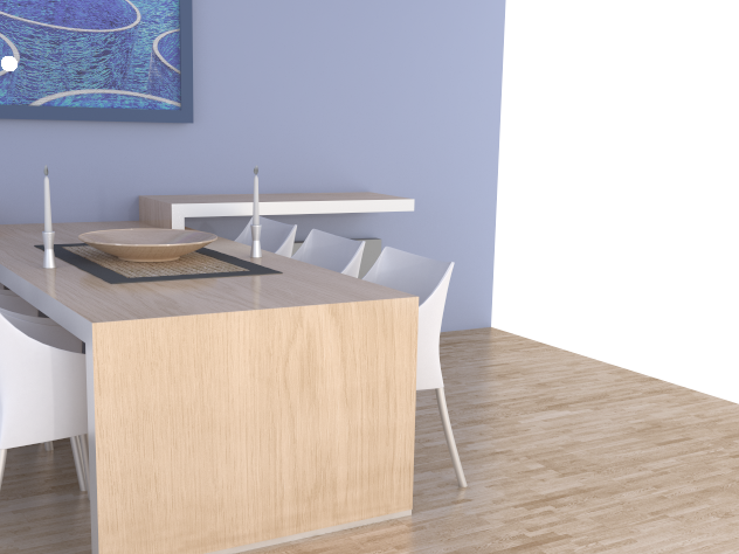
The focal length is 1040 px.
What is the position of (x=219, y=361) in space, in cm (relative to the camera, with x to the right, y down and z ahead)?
(-42, 24, 291)

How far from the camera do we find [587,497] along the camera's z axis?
3500mm

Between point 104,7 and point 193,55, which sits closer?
point 104,7

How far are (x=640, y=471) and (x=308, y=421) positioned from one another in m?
1.40

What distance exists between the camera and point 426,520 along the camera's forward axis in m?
3.28

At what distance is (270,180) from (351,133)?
0.54m

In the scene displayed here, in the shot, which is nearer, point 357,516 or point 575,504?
point 357,516

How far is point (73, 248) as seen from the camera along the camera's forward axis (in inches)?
161

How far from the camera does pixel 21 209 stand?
487 cm

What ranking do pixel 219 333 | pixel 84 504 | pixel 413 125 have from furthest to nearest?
pixel 413 125
pixel 84 504
pixel 219 333

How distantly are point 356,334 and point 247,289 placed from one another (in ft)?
1.31

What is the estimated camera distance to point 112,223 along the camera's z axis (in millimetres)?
4983

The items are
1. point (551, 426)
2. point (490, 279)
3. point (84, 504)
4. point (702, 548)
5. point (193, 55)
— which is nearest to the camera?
point (702, 548)

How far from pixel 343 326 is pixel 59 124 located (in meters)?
2.41

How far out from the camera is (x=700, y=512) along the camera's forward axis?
3.38 metres

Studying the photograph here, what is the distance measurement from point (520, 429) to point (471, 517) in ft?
3.30

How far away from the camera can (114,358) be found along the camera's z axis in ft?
9.05

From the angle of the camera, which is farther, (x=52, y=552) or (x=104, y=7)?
(x=104, y=7)

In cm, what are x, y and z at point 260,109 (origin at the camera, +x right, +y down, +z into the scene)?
(-56, -86, 538)

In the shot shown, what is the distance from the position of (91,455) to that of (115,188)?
248 centimetres

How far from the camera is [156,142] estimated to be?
5.14m

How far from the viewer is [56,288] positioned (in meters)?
3.22

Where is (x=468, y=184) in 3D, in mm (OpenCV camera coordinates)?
(583, -546, 6104)
